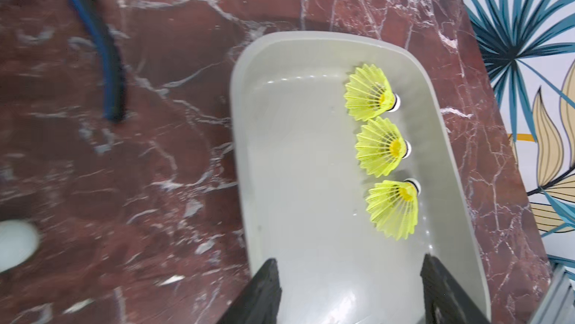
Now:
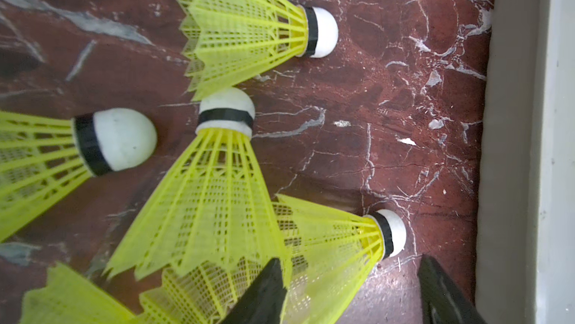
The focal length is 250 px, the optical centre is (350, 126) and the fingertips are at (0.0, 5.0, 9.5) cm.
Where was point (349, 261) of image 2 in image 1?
out of view
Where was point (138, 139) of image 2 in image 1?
out of view
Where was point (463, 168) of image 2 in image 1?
[246, 269]
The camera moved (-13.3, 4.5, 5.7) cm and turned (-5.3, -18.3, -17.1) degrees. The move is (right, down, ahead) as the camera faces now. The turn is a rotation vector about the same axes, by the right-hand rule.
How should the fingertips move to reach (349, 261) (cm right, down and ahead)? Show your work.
In image 1: out of view, so can't triangulate
Depth: about 11.9 cm
Right of the camera: about -0.1 cm
Down from the camera: about 6.0 cm
Offset = (right, down, depth) - fingertips = (-0.1, 6.0, 11.9) - (0.0, 5.0, 9.5) = (-0.1, 1.0, 2.4) cm
Is that point where the fingertips would close? no
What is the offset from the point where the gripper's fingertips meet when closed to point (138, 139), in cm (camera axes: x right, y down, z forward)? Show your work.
In image 1: out of view, so can't triangulate
Depth: about 11.0 cm
Right of the camera = (x - centre x) * depth / focal length = (138 - 350) * 11.0 / 250 = -9.3 cm
Down from the camera = (y - centre y) * depth / focal length = (139 - 126) * 11.0 / 250 = 0.6 cm
Offset = (right, down, depth) - fingertips = (-9.3, 0.6, 11.0) - (0.0, 5.0, 9.5) = (-9.3, -4.4, 1.5) cm
Is that point where the fingertips would close? no
